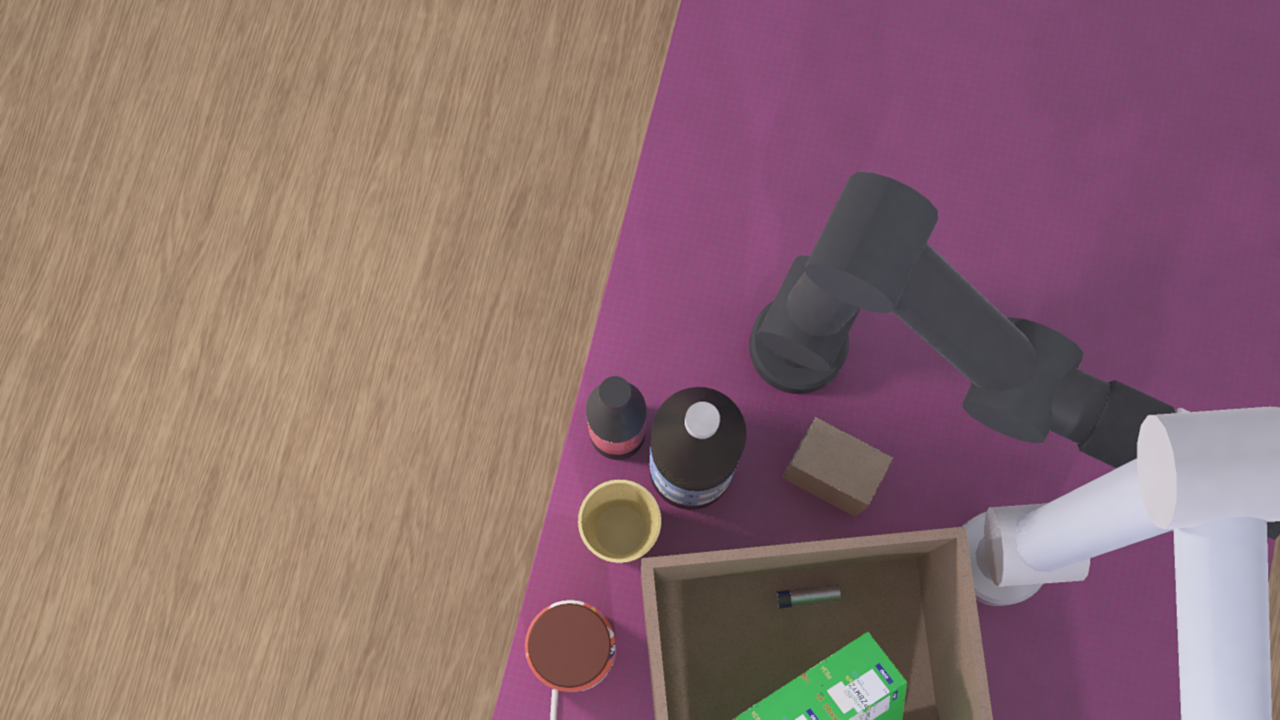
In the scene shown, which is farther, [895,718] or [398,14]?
[398,14]

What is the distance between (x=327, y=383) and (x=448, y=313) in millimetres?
219

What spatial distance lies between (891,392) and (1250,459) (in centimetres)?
72.2

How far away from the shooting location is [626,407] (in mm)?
1501

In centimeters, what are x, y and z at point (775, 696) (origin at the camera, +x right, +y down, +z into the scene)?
(12.4, 30.9, 145.6)

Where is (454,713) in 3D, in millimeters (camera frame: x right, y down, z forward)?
(-279, 533, 2392)

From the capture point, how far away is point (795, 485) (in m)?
1.691

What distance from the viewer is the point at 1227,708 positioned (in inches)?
41.26

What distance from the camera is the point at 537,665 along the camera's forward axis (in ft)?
5.095

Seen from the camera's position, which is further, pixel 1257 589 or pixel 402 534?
pixel 402 534

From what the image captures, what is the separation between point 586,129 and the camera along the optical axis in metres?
2.586

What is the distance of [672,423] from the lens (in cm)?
143.4

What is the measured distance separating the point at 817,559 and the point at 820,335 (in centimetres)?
22.0

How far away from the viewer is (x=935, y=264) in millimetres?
1306

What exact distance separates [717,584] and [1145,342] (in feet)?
1.758

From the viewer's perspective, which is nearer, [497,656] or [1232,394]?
[1232,394]

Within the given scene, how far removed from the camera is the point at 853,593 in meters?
1.665
